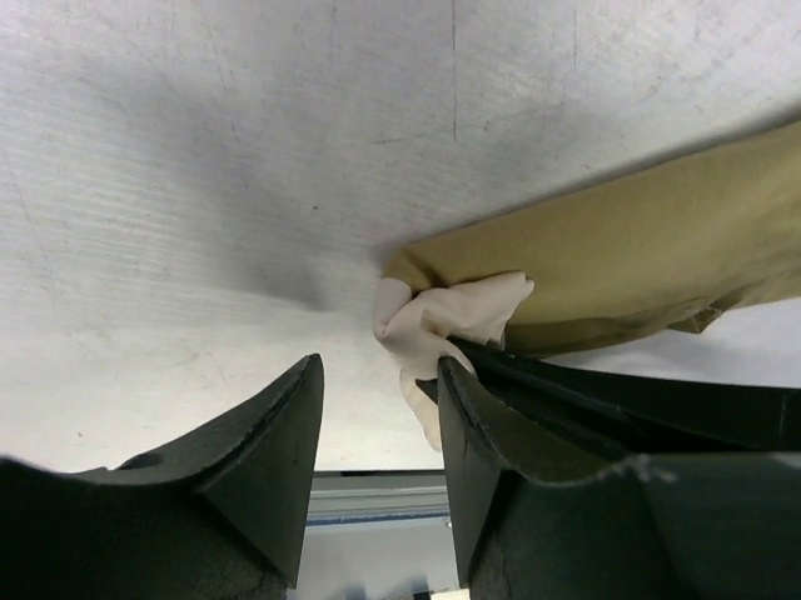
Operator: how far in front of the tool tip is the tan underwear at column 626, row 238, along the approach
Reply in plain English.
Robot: To be level with the tan underwear at column 626, row 238, the gripper must still advance 1.2 inches.
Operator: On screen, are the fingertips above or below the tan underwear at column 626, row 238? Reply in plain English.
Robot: The fingertips appear below the tan underwear at column 626, row 238 in the photo.
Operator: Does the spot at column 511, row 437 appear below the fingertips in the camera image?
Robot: Yes.
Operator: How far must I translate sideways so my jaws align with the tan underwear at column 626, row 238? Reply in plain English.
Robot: The side offset from the fingertips to the tan underwear at column 626, row 238 works out to 2.9 inches right.
